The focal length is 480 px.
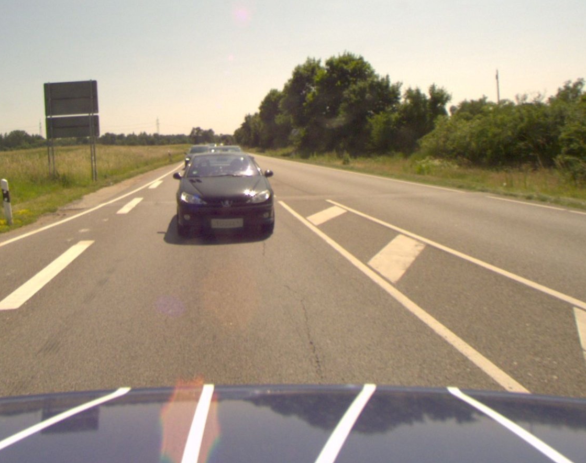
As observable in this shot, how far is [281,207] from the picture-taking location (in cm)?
1215

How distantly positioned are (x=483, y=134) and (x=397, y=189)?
8.09m

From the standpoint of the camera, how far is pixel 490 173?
18.7 meters

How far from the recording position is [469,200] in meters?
13.3

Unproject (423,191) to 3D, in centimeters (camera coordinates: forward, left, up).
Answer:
(1548, -381, 131)

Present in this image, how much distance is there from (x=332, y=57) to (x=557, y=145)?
31.4m

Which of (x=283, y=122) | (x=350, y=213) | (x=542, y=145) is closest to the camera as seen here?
(x=350, y=213)

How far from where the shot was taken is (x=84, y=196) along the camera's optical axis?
14791 millimetres

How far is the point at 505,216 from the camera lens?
428 inches

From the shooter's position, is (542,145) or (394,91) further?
(394,91)

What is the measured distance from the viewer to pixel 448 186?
54.8 ft

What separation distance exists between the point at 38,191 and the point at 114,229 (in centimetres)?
802

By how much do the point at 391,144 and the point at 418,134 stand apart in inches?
107

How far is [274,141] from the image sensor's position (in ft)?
228

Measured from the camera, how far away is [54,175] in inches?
663

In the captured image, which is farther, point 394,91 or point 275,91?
point 275,91

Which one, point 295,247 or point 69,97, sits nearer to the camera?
point 295,247

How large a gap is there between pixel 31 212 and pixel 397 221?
9066 millimetres

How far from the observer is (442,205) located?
12.4 metres

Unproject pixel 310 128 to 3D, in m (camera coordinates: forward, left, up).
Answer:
(53.58, -1.67, 11.65)

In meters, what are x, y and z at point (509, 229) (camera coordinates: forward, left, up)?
(9.24, -3.64, 0.11)

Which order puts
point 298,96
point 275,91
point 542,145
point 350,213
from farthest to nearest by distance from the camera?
1. point 275,91
2. point 298,96
3. point 542,145
4. point 350,213

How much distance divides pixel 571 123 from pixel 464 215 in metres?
11.3
